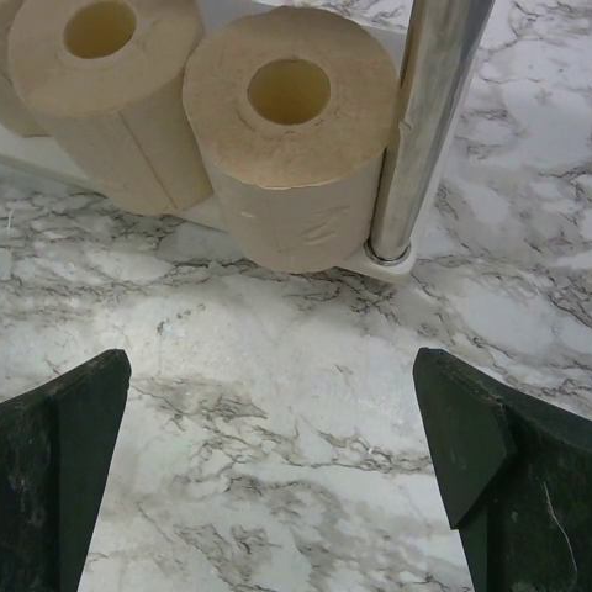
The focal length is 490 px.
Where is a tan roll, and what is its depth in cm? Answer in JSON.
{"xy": [289, 89], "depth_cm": 25.7}
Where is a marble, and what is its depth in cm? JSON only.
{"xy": [273, 469], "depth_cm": 34.8}
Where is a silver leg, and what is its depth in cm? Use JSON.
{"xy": [445, 27], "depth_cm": 14.7}
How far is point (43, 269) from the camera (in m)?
0.41
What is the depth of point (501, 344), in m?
0.36
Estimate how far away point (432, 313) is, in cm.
37.5
